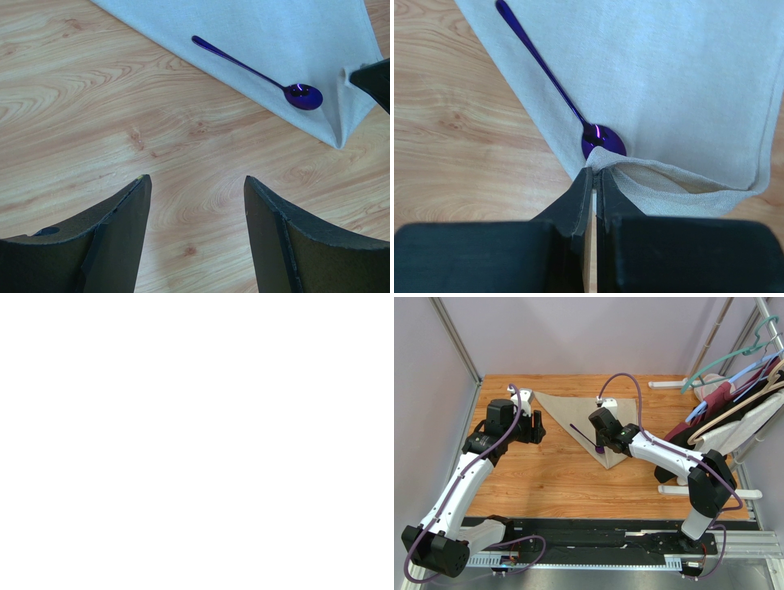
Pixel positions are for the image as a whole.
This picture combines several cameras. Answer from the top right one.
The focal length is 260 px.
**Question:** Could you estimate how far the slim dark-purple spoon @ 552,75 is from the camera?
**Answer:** Roughly 10.5 inches from the viewpoint.

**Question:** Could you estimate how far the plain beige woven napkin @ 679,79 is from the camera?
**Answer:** Roughly 10.1 inches from the viewpoint.

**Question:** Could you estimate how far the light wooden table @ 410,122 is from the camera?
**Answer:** Roughly 11.2 inches from the viewpoint.

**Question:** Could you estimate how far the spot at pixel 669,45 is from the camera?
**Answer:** Roughly 10.1 inches from the viewpoint.

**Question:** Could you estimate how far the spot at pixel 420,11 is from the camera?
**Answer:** Roughly 10.9 inches from the viewpoint.

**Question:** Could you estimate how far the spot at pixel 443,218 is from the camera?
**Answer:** Roughly 11.3 inches from the viewpoint.

